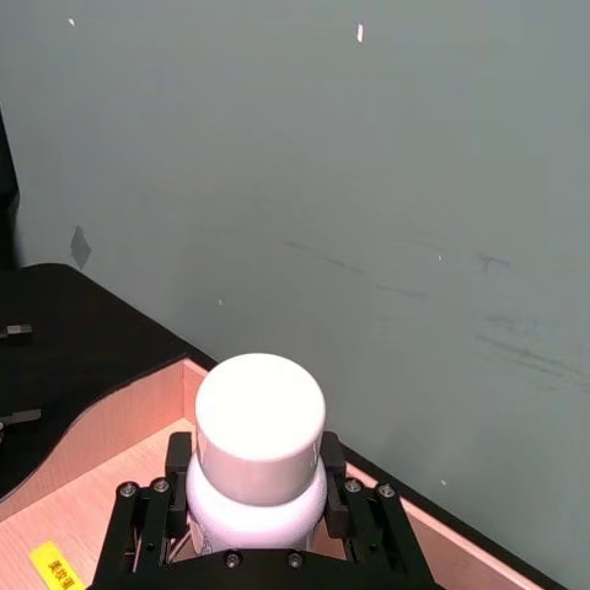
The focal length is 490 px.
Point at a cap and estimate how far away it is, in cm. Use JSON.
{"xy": [259, 418], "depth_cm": 12.1}
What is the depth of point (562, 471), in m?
0.346
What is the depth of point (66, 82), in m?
0.681
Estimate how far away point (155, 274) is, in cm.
66.7
